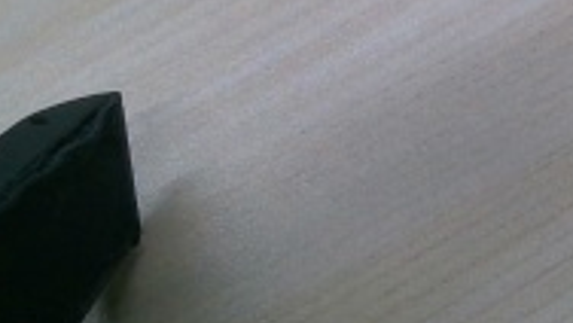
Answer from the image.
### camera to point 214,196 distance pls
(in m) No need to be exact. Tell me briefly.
Measured from the camera, point 214,196 is 0.10 meters away.

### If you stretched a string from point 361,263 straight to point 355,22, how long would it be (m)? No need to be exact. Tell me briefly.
The vector from point 361,263 to point 355,22 has a length of 0.04 meters.

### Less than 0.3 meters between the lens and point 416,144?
yes

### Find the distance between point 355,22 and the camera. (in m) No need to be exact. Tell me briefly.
In camera coordinates, point 355,22 has a depth of 0.11 meters.

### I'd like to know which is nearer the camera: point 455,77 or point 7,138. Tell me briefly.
From the camera's viewpoint, the closer of point 455,77 and point 7,138 is point 7,138.

